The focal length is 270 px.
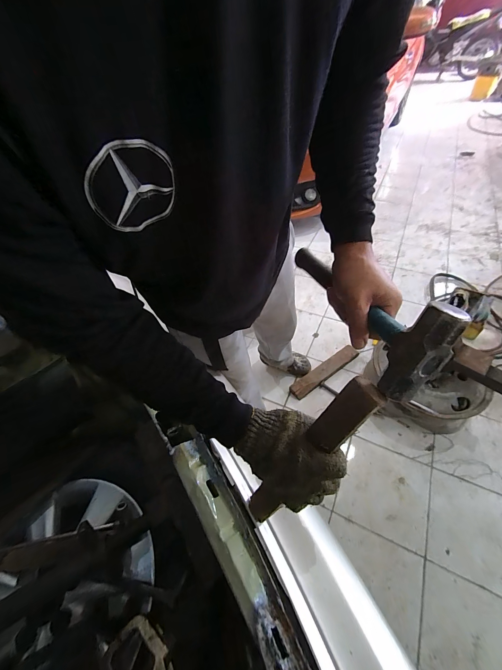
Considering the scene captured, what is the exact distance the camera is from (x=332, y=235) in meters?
0.390

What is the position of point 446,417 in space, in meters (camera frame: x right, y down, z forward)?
(0.731, 0.307, 1.025)

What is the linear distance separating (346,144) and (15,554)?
3.157ft

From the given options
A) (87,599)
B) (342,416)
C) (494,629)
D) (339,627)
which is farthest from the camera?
(494,629)

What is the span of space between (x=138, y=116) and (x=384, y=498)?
1.291 meters

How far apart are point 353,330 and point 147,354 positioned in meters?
0.251

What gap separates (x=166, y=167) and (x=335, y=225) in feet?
0.815

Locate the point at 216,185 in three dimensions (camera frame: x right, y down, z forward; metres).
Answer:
(-0.030, -0.131, 0.239)

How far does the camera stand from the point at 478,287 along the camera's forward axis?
5.659ft

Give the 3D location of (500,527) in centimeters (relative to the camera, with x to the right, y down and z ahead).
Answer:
(89.3, 68.7, 98.0)

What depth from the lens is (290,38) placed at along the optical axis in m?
0.190

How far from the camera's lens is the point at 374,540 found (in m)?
0.970

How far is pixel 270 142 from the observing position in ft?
0.787

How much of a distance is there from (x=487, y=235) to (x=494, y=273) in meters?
0.521

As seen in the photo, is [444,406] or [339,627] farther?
[444,406]

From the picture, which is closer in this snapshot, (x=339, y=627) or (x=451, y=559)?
(x=339, y=627)

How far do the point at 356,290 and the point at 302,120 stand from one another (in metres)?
0.180

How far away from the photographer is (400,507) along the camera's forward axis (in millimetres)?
1024

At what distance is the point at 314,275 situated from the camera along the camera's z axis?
46.2 cm

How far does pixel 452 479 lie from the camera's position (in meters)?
1.073

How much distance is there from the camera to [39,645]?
493 mm

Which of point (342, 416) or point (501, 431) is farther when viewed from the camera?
point (501, 431)

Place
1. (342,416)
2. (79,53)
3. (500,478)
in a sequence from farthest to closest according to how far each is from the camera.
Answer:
(500,478), (342,416), (79,53)
